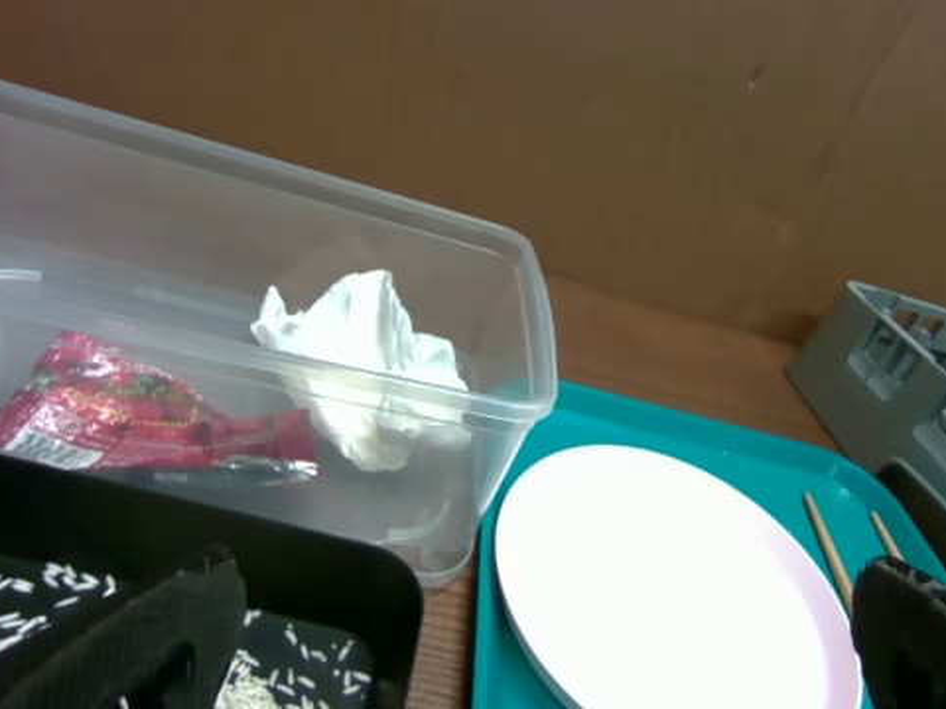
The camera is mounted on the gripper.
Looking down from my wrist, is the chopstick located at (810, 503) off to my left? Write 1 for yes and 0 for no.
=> 0
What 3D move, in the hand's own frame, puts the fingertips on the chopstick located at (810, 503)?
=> 17.7 cm to the right; 21.0 cm down; 27.7 cm forward
